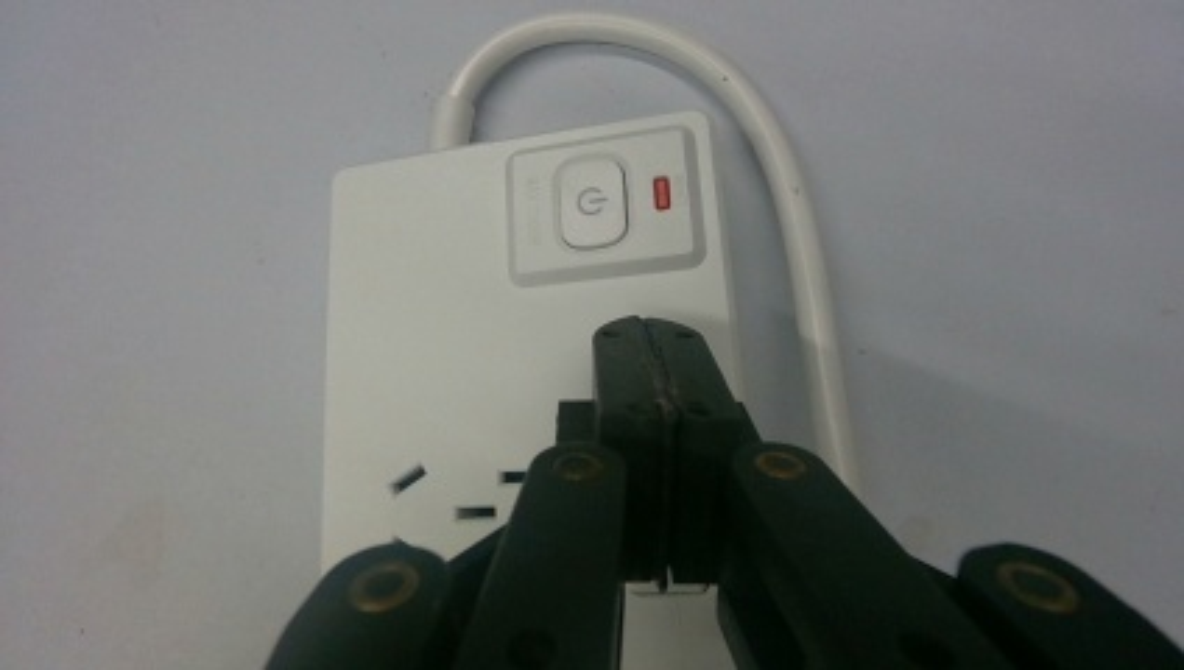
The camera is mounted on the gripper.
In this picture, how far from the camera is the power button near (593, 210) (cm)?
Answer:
11.6
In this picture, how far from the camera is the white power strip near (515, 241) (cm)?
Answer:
12.0
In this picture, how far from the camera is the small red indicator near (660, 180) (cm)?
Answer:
11.5
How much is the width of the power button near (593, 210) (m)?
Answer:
0.013
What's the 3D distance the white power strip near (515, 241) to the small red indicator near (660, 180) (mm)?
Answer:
30
